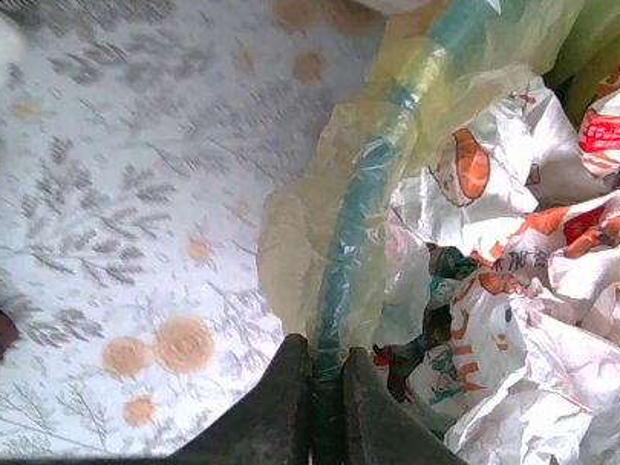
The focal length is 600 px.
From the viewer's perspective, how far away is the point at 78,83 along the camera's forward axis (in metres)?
0.406

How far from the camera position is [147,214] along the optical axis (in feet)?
1.356

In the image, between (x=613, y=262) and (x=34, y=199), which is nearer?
(x=613, y=262)

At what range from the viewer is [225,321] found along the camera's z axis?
0.420 metres

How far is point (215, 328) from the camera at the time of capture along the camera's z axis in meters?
0.419

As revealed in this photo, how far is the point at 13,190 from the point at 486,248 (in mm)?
318

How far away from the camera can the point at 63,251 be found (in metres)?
0.406

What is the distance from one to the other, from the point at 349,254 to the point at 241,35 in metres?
0.334

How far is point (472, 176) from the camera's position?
217 millimetres

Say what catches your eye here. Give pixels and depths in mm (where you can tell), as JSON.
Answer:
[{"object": "bag", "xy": [306, 243]}, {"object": "paper", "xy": [611, 312], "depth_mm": 233}]

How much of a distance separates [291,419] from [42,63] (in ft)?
1.248

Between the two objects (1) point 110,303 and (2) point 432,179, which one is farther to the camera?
(1) point 110,303

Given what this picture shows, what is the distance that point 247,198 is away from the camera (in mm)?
421

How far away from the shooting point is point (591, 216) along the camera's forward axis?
0.792ft

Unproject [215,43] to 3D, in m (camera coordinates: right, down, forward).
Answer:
(-0.064, -0.127, 0.419)

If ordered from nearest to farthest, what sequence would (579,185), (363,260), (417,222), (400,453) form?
(400,453)
(363,260)
(417,222)
(579,185)

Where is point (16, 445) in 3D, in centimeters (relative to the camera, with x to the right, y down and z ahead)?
(-20.2, 14.7, 40.1)

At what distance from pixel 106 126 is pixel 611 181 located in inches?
12.26
